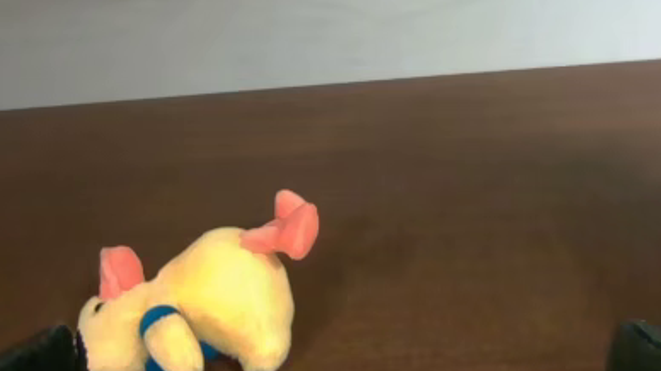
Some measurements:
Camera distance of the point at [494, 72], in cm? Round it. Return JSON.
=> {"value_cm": 60}
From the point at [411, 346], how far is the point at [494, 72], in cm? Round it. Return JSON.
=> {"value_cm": 39}
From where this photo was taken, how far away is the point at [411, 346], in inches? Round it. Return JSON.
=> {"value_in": 12}
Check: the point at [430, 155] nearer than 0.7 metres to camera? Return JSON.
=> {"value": true}
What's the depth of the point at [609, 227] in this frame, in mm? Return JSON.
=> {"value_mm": 365}
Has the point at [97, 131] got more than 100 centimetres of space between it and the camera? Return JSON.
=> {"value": false}
